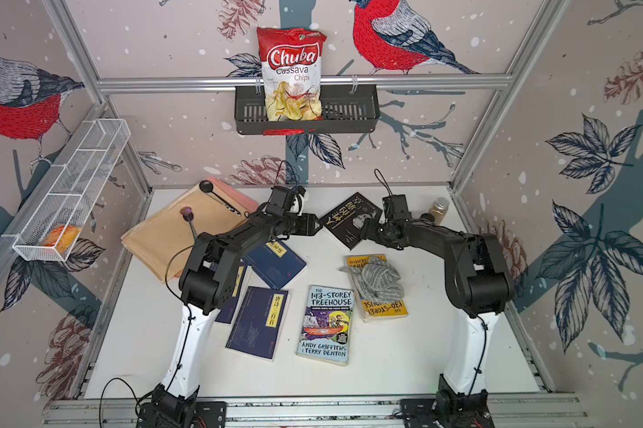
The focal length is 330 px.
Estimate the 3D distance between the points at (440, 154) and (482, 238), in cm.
70.0
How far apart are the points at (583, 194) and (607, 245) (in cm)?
12.3
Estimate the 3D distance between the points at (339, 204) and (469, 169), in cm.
50.3
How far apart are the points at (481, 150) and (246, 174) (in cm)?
83.1
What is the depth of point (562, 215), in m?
0.81
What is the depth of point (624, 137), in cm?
65.3
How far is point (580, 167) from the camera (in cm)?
74.9
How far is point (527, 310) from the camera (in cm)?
92.9
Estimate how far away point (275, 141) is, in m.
1.15
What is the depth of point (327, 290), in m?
0.93
